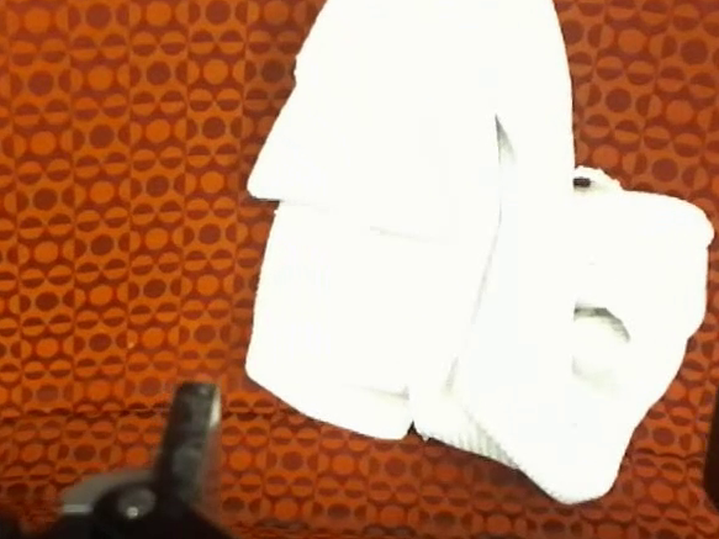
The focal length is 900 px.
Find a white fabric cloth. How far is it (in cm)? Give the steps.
Pixel: (481, 296)
Edge pixels: (280, 114), (705, 274)
Size in the image = sqrt((705 - 280)**2 + (274 - 114)**2) = 454 px
True size ~ 21.9 cm
Distance from the camera = focal length * true size / size in the image = 900 * 21.9 / 454 = 43.4 cm
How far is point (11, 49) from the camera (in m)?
0.444
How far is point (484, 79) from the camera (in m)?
0.407
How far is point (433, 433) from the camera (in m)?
0.494
